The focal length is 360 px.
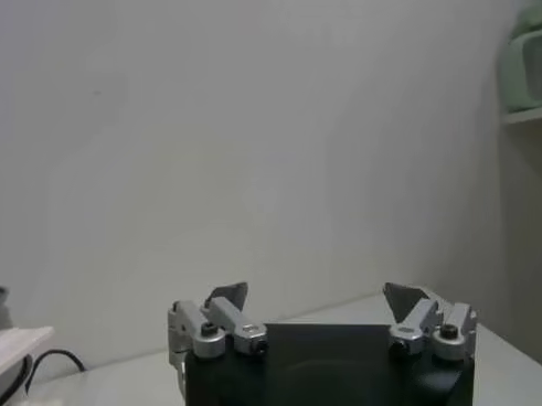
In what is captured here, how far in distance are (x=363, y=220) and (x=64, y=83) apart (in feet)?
1.866

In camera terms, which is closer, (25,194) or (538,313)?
(25,194)

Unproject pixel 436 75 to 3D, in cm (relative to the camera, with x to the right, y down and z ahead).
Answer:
(31.1, -23.9, 65.2)

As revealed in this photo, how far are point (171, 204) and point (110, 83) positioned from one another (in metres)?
0.227

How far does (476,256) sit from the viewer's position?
2.253ft

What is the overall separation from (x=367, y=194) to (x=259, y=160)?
0.685 feet

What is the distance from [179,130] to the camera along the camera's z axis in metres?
0.641

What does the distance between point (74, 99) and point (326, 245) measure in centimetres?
50.2

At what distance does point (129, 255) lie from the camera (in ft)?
2.148

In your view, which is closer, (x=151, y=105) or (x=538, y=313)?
(x=151, y=105)

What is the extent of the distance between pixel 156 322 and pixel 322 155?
0.428 m

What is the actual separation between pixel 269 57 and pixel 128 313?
0.519 m

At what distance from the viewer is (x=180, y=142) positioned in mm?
642

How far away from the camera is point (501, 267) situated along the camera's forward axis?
691 mm

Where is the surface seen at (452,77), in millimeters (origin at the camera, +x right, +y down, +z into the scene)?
(342, -236, 654)

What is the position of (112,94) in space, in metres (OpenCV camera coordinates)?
(-0.267, -0.184, 0.632)

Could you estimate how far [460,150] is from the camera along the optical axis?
0.667m

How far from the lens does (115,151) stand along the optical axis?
64.0cm

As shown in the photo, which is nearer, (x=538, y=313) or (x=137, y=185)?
(x=137, y=185)

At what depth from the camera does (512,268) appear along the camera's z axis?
2.268 feet

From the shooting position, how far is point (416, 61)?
0.649 meters
